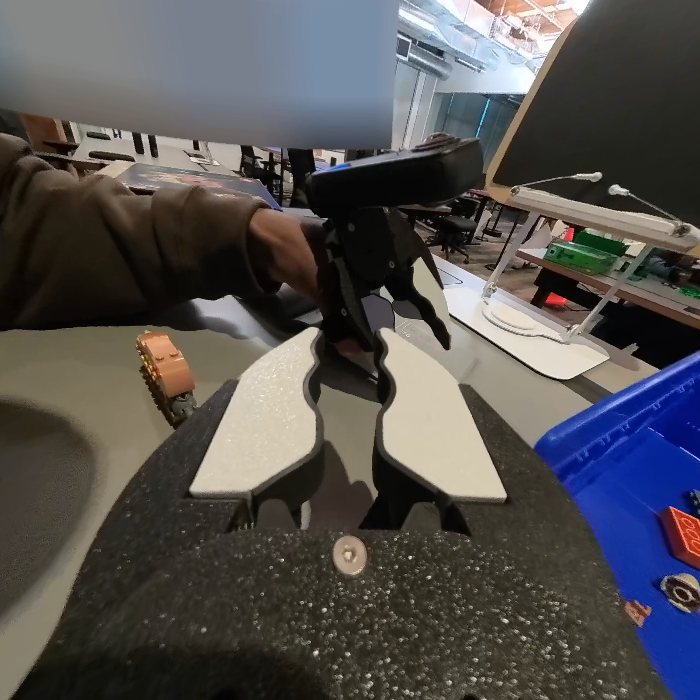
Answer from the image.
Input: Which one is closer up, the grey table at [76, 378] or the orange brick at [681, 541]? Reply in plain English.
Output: When the grey table at [76, 378] and the orange brick at [681, 541] are compared by distance to the camera, the closer is the orange brick.
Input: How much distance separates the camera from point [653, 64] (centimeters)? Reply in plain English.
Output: The z-distance from the camera to point [653, 64] is 32.9 cm.
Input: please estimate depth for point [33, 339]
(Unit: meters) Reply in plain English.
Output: The distance between the lens and point [33, 339] is 0.246 m.
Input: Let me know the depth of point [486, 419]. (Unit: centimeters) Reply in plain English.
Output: From the lens, point [486, 419] is about 8.3 cm away.
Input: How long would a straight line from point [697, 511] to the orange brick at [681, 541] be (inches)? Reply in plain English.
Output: The real-world distance between point [697, 511] and the orange brick at [681, 541] is approximately 2.0 in.
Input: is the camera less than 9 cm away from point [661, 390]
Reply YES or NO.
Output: NO
